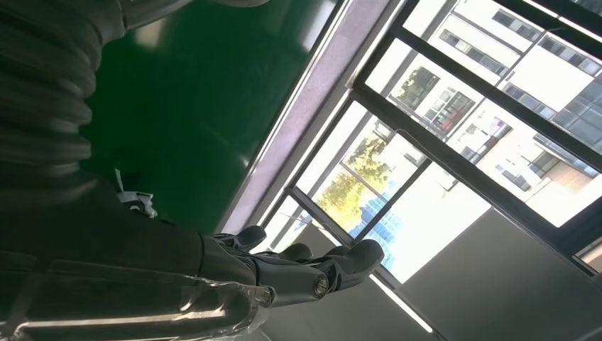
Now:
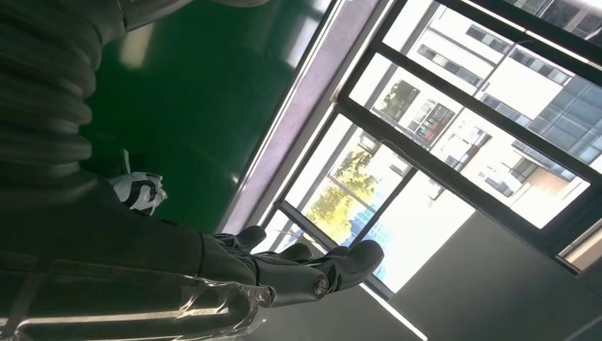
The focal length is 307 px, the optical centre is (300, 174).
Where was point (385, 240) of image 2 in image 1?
[395, 228]
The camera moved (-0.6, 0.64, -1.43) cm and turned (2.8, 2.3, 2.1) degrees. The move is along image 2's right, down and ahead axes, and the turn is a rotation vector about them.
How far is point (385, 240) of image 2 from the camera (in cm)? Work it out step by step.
In image 1: (395, 228)
Lens distortion: small
Corrected for the turn = (395, 228) rotated by (-2.8, -2.3, -2.1) degrees = (385, 240)
Shift in x = 385 - 385 = 0 px, too small to triangulate
Estimated depth ≈ 238.0 cm
